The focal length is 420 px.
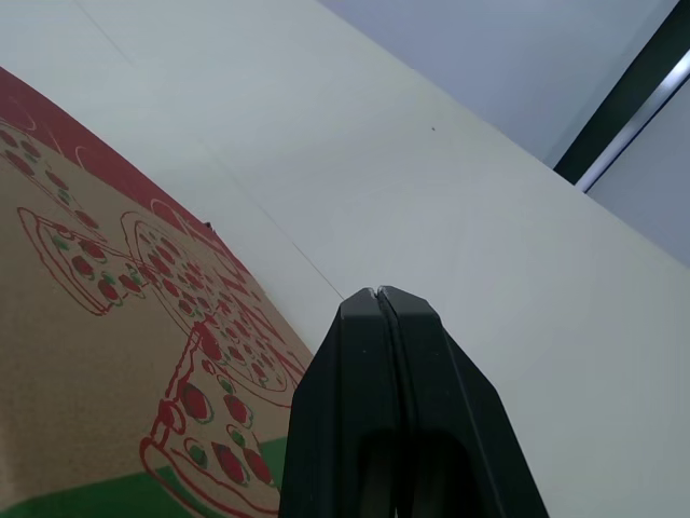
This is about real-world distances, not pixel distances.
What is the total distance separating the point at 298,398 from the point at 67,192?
0.109 m

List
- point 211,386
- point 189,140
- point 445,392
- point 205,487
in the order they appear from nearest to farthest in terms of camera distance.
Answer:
1. point 445,392
2. point 205,487
3. point 211,386
4. point 189,140

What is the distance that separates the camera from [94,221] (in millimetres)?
130

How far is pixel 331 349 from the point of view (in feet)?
0.234

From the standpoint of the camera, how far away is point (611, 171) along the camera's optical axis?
68.4cm

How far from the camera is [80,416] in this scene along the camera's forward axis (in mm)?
74

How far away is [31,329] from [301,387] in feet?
0.173

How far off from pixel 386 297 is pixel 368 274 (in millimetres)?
290

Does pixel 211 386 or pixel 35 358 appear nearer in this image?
pixel 35 358

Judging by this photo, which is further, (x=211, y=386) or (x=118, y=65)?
(x=118, y=65)

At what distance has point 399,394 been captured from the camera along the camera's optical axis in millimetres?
63

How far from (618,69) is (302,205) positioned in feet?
1.790

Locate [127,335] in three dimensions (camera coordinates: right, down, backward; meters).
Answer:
(-0.053, 0.018, -0.102)

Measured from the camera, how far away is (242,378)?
140 mm

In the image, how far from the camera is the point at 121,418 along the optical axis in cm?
8.1

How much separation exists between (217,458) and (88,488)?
0.035 metres

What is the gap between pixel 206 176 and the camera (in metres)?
0.407

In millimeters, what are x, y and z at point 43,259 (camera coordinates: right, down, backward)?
(-69, 0, -96)

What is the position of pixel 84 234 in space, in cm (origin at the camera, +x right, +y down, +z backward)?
(-7.4, -0.7, -11.8)

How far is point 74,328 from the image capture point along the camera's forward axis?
8.8 cm

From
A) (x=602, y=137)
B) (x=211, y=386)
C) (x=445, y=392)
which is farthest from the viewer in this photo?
(x=602, y=137)

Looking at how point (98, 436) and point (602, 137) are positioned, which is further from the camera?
point (602, 137)

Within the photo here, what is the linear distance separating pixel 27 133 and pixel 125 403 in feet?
0.346
